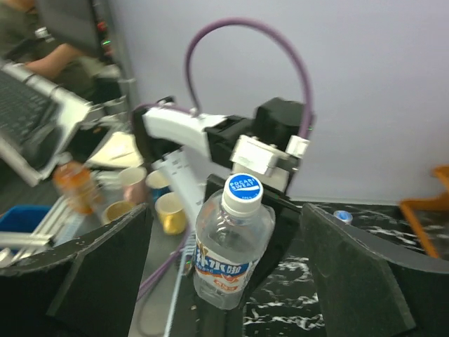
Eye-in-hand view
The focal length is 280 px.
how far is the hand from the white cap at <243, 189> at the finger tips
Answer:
The gap is 0.055 m.
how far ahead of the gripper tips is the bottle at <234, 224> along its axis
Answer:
About 0.024 m, forward only.
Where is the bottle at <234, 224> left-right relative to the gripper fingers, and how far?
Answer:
From here, 0.008 m to the right.
